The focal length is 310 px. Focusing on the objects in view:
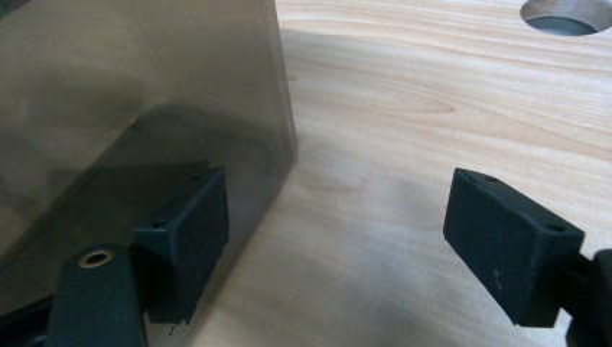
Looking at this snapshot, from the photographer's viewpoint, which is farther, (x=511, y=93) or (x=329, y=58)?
(x=329, y=58)

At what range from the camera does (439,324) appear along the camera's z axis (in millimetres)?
114

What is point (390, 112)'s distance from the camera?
0.18m

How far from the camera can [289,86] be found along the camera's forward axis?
205mm

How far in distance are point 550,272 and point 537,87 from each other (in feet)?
0.46

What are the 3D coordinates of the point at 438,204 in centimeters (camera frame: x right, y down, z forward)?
(5.9, 1.4, 14.0)

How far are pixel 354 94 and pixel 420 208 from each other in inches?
3.26

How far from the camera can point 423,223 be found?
136 millimetres

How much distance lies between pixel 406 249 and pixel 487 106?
93 millimetres

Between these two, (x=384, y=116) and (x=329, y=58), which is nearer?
(x=384, y=116)

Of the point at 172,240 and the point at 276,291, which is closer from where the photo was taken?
the point at 172,240

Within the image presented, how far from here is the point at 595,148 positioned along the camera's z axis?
141 mm

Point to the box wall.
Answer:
[145, 93]

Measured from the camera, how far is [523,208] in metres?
0.07

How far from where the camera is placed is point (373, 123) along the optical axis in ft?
0.57

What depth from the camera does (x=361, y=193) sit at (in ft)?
0.49

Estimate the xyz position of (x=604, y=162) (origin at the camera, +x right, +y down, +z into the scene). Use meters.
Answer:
(0.131, -0.005, 0.136)

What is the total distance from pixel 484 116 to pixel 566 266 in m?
0.12
